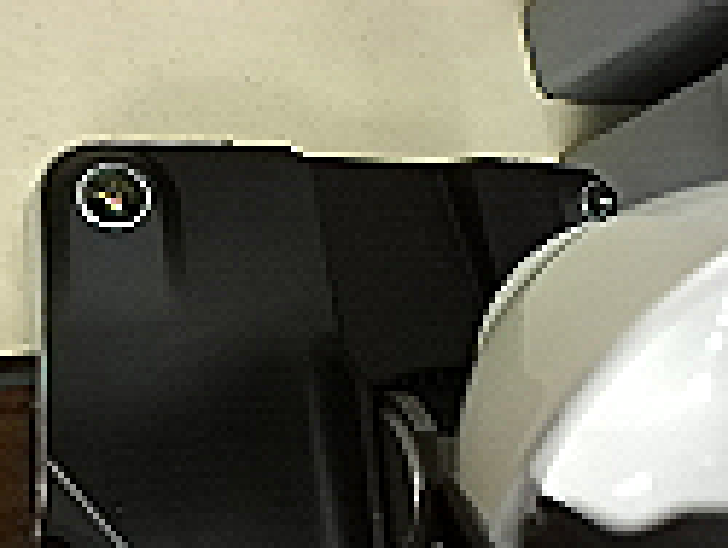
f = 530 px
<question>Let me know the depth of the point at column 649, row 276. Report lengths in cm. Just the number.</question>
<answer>13.5</answer>
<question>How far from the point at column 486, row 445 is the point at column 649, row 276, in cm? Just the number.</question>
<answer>6.5</answer>
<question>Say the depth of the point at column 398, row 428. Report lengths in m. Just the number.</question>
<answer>0.394</answer>
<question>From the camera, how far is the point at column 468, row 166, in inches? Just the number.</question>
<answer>23.6</answer>
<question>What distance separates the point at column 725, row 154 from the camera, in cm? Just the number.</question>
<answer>73.8</answer>
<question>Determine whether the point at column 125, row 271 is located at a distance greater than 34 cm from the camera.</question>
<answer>yes</answer>
